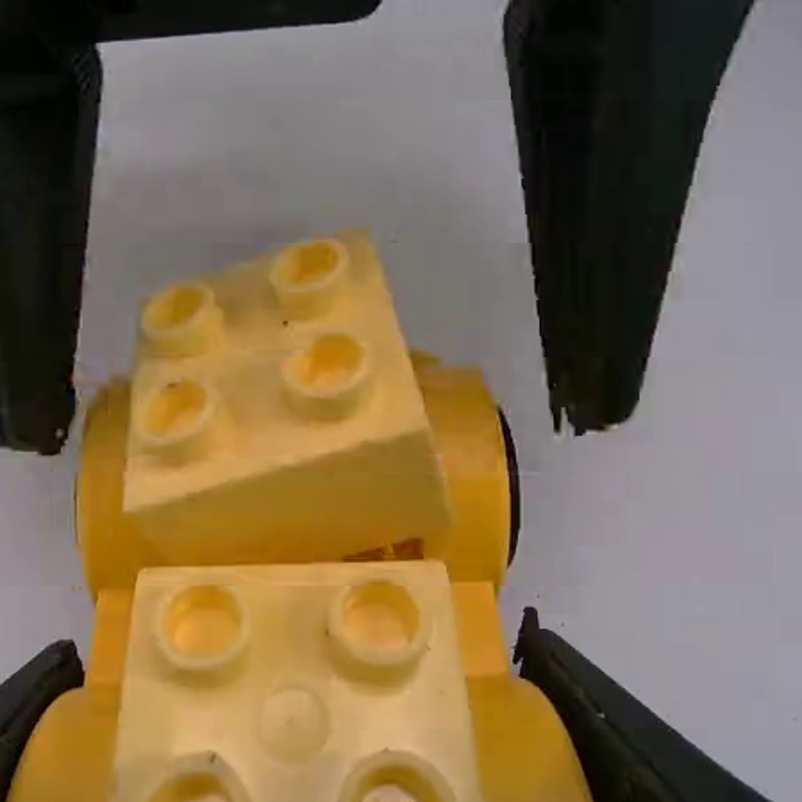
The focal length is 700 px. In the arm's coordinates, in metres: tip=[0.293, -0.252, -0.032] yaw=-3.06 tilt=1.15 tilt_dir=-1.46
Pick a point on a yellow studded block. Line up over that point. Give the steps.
Yellow studded block: at (279, 436)
Going straight down, the gripper lands at: (301, 674)
Offset right in the picture ~ 0.001 m
Offset up in the picture ~ 0.011 m
Picture right, in the arm's axes = (cos(yaw), sin(yaw)) = (cos(-3.06), sin(-3.06)) = (-0.997, -0.082)
Picture up, in the arm's axes = (-sin(yaw), cos(yaw)) = (0.082, -0.997)
Move = offset right * picture right + offset up * picture up = 0.001 * (-0.997, -0.082) + 0.011 * (0.082, -0.997) = (0.000, -0.011) m
Goal = tip + move = (0.293, -0.252) + (0.000, -0.011) = (0.293, -0.263) m
Distance to move = sqrt(0.000**2 + (-0.011)**2) = 0.011 m
Already lined up (within 0.02 m)? 0.011 < 0.02, so yes
